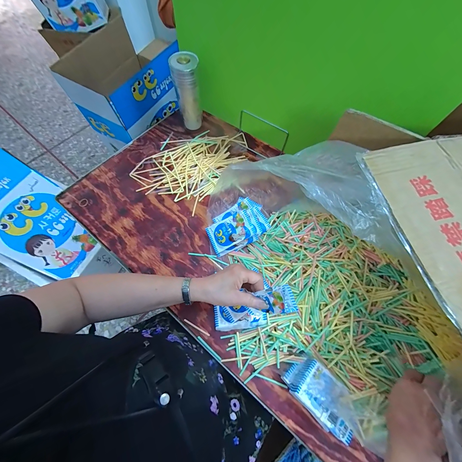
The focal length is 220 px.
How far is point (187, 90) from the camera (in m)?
0.560
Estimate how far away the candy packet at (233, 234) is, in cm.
51.7
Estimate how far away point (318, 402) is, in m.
0.372
